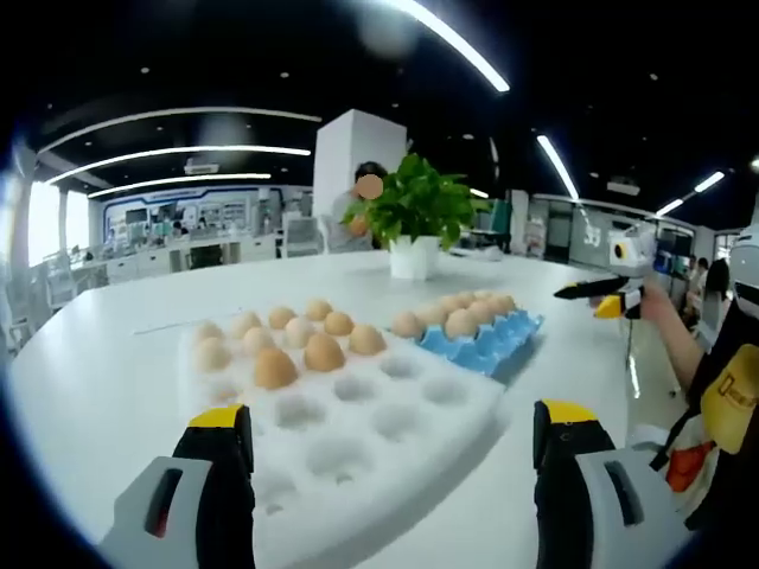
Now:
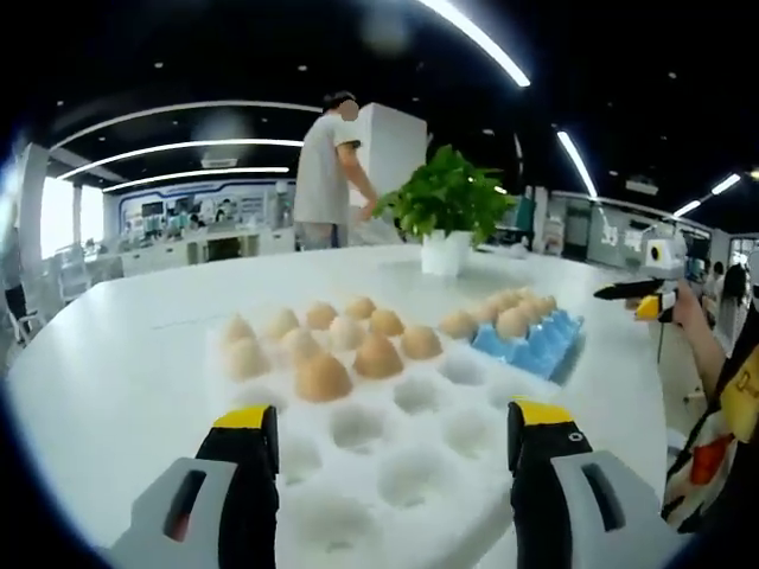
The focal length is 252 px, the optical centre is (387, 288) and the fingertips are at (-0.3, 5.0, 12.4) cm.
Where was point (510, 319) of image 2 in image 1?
[459, 319]
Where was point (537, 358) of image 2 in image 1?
[482, 356]
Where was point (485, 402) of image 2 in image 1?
[420, 395]
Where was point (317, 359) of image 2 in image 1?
[267, 354]
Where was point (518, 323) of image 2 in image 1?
[468, 323]
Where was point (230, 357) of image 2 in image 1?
[198, 355]
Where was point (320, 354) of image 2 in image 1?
[271, 349]
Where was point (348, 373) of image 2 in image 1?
[295, 367]
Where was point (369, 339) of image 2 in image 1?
[315, 337]
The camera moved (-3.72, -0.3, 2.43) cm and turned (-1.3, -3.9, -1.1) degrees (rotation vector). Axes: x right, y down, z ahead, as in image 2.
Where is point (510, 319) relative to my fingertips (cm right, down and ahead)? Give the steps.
Match in image 1: (459, 319)
Lens distortion: too large to triangulate
Depth by eye ≈ 26.7 cm
Right of the camera ≈ 14.3 cm
Down from the camera ≈ 3.6 cm
Offset = (right, down, depth) - fingertips = (14.3, 3.6, 26.7) - (-0.3, 5.0, 12.4) = (14.6, -1.4, 14.3) cm
Between the fingers? no
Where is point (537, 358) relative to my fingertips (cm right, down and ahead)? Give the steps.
Match in image 1: (482, 356)
Lens distortion: too large to triangulate
Depth by eye ≈ 22.8 cm
Right of the camera ≈ 16.0 cm
Down from the camera ≈ 7.5 cm
Offset = (right, down, depth) - fingertips = (16.0, 7.5, 22.8) - (-0.3, 5.0, 12.4) = (16.3, 2.5, 10.4) cm
Between the fingers? no
